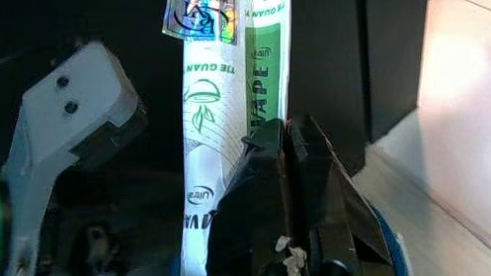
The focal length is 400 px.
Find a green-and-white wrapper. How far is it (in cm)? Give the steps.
Position in the image: (213, 67)
Endpoints: (183, 105), (245, 106)
Size in pixels = √((245 − 183)² + (106 − 105)²) = 62 px
Actual size ≈ 1.8 cm
Distance from the camera = focal length × actual size ÷ size in pixels = 400 × 1.8 ÷ 62 = 11.6 cm
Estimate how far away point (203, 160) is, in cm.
10.7
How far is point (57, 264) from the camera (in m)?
0.179
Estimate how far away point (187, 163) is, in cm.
10.8
